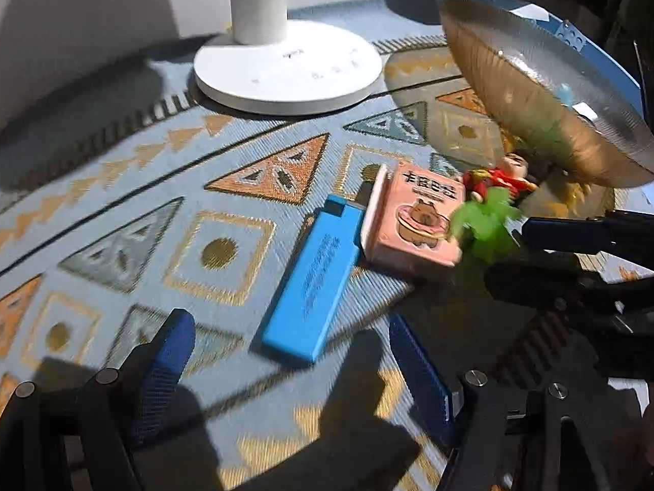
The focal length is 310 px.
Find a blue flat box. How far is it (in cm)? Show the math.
Pixel: (313, 288)
Edges: (294, 266), (343, 291)
Size in the image = √((343 - 294)² + (291 - 266)²) = 55 px
Actual size ≈ 2.3 cm
Depth = focal length · actual size / size in the image = 310 · 2.3 / 55 = 13.0 cm
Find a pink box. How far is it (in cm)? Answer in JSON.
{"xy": [414, 221], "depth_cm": 13.5}
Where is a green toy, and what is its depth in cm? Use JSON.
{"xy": [487, 224], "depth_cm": 12.4}
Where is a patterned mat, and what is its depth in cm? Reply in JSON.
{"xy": [221, 206], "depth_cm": 16.3}
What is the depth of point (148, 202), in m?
0.165
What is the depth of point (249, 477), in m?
0.094
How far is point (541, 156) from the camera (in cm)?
19.5
